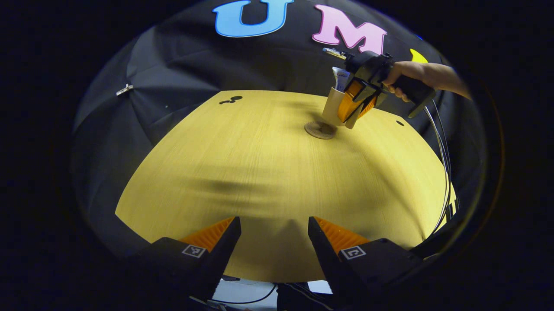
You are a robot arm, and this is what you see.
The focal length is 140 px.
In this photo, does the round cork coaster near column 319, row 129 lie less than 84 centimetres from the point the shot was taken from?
Yes

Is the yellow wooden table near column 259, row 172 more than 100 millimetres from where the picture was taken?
Yes

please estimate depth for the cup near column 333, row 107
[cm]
31.2 centimetres

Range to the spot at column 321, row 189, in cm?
23.7 centimetres

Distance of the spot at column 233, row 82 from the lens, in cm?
56.4 centimetres

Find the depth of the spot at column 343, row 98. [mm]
269 millimetres

